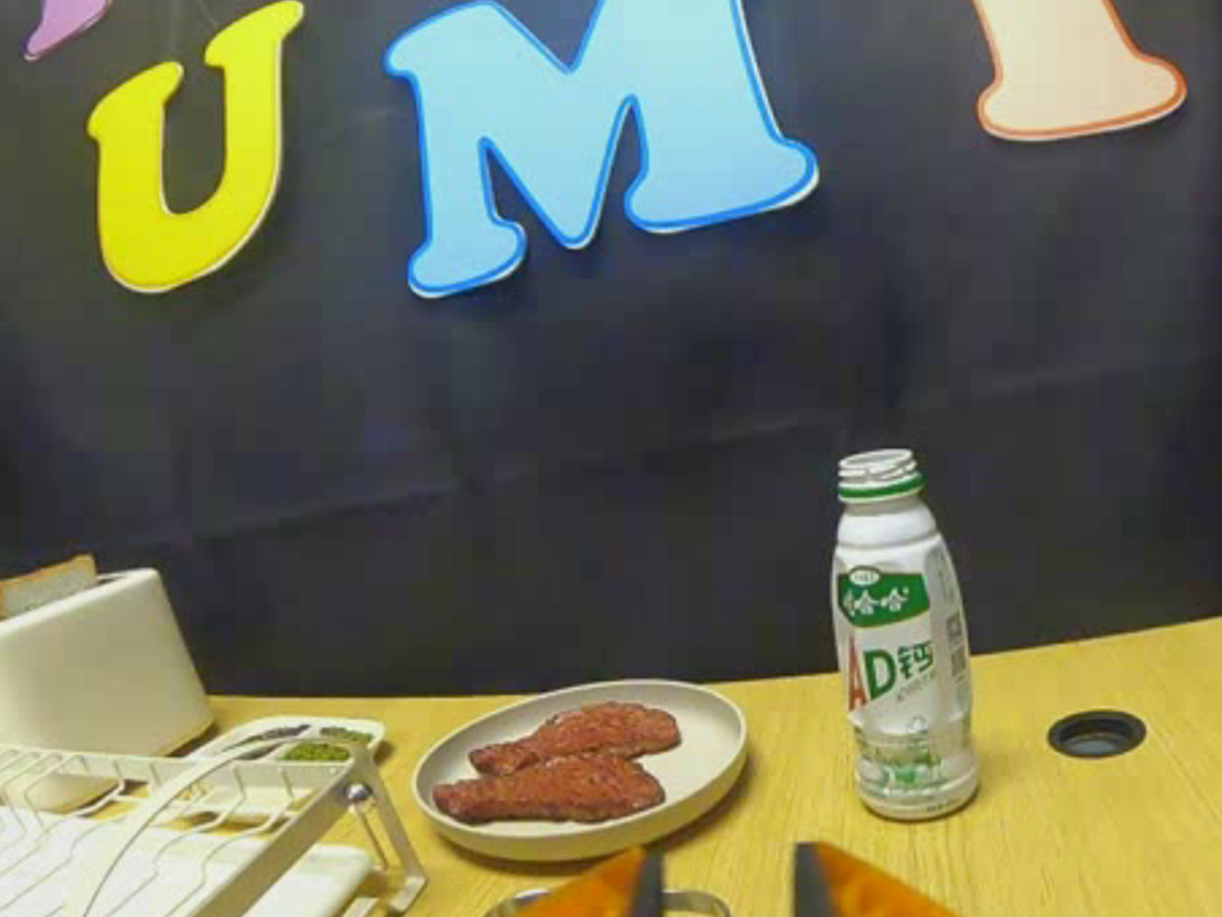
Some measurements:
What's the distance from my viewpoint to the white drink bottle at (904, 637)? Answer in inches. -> Maybe 15.2 in.
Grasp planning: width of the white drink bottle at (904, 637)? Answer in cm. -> I'd put it at 6.1 cm.
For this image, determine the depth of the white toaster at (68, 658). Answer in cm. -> It's about 51.7 cm away.
